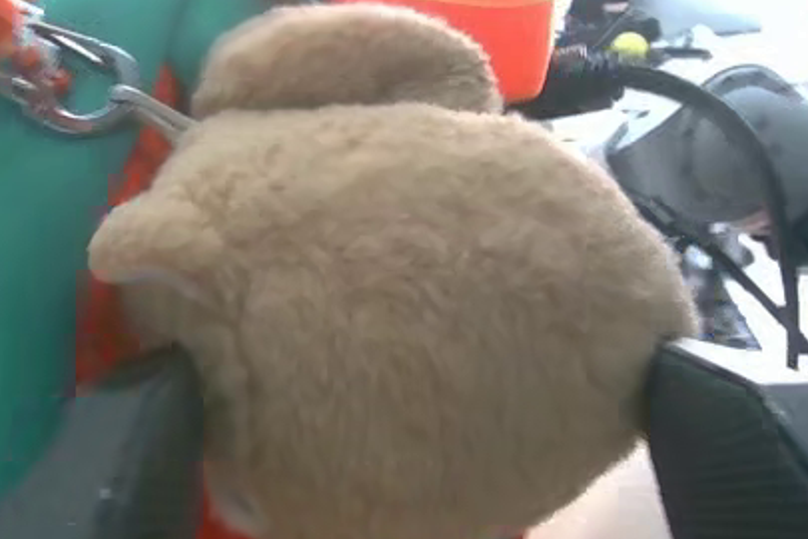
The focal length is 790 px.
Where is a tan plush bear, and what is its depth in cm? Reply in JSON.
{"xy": [421, 306], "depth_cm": 8.8}
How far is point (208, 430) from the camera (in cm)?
9.3
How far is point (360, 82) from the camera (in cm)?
10.6
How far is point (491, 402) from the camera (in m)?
0.090
